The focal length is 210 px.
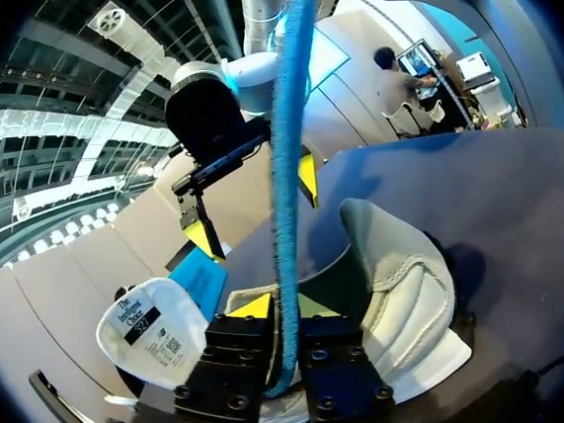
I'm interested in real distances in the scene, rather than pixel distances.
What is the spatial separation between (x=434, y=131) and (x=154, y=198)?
129.50 inches

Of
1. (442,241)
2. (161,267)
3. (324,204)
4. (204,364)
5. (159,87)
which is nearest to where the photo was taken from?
(204,364)

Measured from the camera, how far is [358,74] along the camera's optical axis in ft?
5.53

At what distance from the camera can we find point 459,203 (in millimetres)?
172

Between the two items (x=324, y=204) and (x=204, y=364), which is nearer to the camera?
(x=204, y=364)

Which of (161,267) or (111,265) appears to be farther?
(161,267)

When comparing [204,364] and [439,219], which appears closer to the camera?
[204,364]

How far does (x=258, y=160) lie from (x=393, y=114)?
1.48 metres

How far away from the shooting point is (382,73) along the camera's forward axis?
1.51 m

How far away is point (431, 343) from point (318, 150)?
214.8 cm

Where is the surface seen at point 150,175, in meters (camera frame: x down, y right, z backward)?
(-1.231, -4.421, -5.972)

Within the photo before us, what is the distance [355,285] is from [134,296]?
0.15 m

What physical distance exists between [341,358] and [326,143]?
7.083 feet

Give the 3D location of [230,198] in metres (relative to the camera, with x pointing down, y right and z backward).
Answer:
(-0.157, -0.600, -2.392)

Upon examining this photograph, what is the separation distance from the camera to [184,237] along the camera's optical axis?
246.2 cm

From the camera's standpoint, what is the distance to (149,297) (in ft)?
0.39

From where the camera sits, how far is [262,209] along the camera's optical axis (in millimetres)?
2400

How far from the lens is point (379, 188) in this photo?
35.8 cm

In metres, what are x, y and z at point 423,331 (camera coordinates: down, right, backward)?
(0.053, 0.062, -0.065)

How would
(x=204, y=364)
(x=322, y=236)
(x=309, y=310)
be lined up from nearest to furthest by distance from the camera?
(x=204, y=364)
(x=309, y=310)
(x=322, y=236)

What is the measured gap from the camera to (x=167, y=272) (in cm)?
216.3

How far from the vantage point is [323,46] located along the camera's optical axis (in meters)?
1.23

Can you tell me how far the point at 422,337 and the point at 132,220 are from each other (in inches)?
109.46
